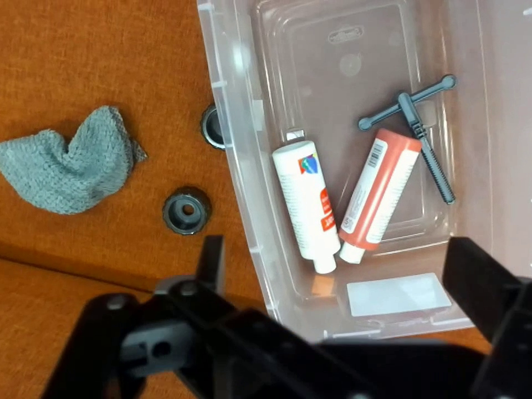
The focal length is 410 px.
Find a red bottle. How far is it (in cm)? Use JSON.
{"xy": [382, 189], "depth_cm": 46.8}
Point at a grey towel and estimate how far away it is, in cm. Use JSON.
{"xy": [68, 166], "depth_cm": 48.1}
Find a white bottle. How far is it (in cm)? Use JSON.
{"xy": [305, 199], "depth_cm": 48.9}
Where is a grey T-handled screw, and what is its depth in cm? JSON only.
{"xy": [425, 138], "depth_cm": 47.8}
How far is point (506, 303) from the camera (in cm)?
12.2
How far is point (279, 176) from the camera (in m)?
0.499
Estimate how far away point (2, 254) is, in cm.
60.3
